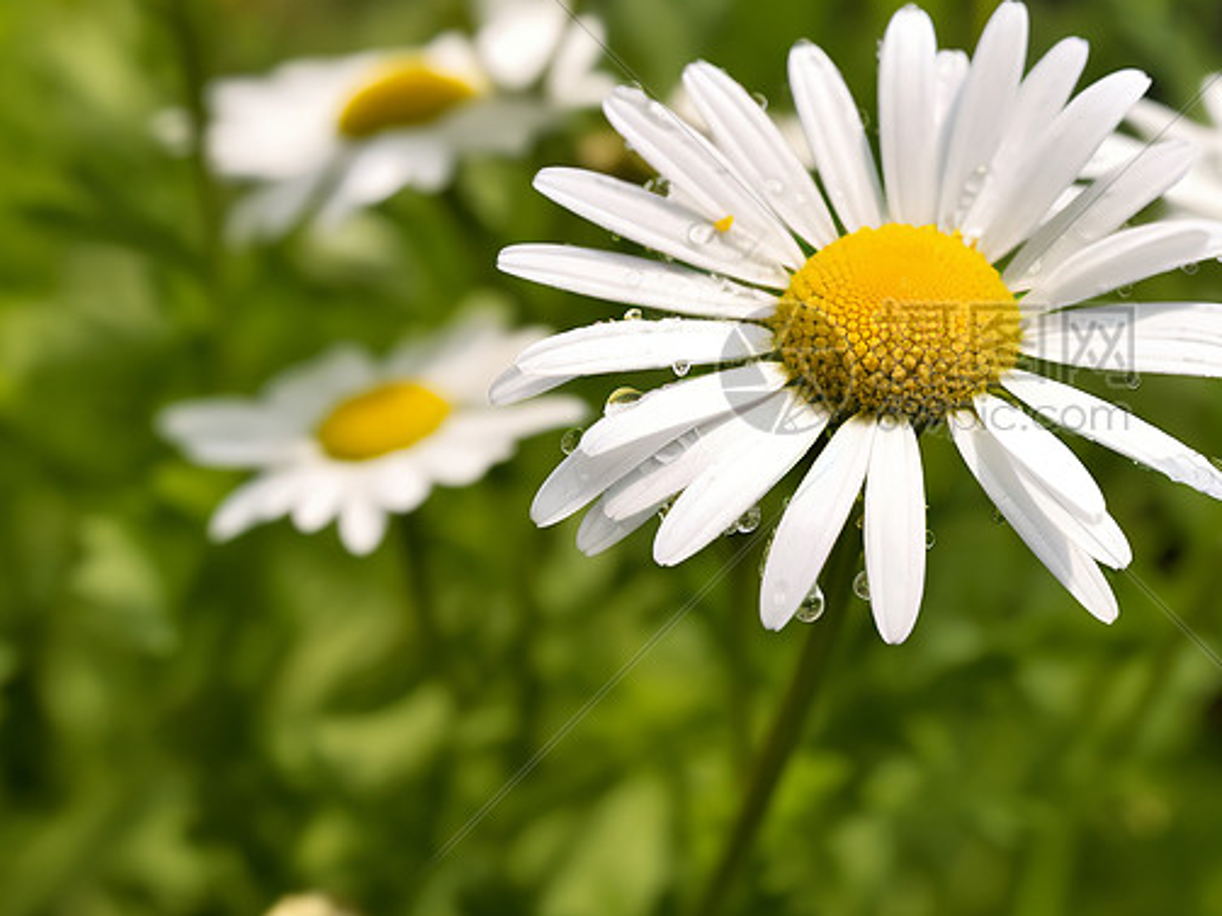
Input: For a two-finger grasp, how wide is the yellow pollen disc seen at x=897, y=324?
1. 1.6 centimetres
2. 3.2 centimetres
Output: 1. 1.6 centimetres
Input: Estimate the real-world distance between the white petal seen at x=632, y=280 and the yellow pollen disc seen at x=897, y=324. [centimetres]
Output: 1.8 centimetres.
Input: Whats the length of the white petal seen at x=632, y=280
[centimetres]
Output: 1.8 centimetres.
